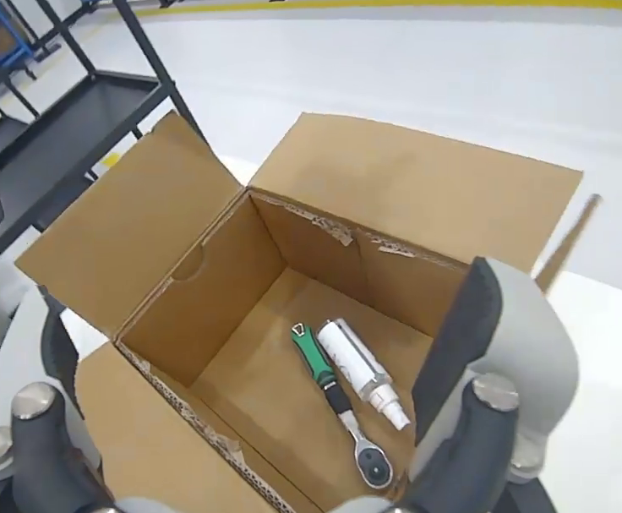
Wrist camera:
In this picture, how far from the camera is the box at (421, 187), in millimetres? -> about 390 mm
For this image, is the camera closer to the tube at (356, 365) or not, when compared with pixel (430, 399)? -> no
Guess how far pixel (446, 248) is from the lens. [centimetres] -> about 35.1 cm
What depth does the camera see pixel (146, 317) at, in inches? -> about 16.8 in
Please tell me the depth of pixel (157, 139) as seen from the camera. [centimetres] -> about 42.7 cm
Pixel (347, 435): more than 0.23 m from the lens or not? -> yes
